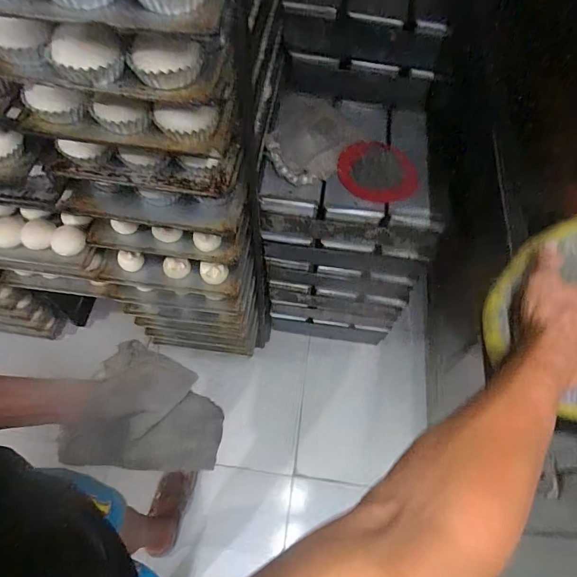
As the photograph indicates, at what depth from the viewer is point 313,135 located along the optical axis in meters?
0.913

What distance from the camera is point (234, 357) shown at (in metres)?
1.410

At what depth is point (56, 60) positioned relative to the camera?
507mm

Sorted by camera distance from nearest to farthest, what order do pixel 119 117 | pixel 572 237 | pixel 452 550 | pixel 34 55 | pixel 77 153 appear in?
pixel 452 550 → pixel 572 237 → pixel 34 55 → pixel 119 117 → pixel 77 153

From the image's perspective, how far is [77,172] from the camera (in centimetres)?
67.9

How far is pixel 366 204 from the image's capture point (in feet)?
2.742

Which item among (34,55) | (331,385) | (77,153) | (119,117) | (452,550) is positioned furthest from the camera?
(331,385)

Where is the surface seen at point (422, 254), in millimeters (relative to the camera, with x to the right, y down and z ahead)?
(315, -74, 897)

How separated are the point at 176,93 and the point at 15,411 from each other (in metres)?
0.448

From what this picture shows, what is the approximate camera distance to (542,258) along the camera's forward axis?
0.382 metres

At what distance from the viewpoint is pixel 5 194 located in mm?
753

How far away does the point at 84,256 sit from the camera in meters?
0.867

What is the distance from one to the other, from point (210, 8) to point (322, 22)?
0.492 m

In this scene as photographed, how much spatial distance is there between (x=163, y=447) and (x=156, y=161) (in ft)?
1.531

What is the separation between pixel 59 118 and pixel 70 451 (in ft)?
1.605

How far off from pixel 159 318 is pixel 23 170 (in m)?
0.450

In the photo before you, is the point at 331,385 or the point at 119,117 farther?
the point at 331,385

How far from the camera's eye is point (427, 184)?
83.4 centimetres

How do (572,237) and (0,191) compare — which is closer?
(572,237)

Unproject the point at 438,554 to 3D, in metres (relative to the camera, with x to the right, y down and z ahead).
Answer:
(0.070, 0.125, 0.161)

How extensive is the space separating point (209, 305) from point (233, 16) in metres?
0.554

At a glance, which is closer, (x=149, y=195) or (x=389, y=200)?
(x=149, y=195)

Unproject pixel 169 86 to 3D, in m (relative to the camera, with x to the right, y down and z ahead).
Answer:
(-0.157, -0.262, 0.539)
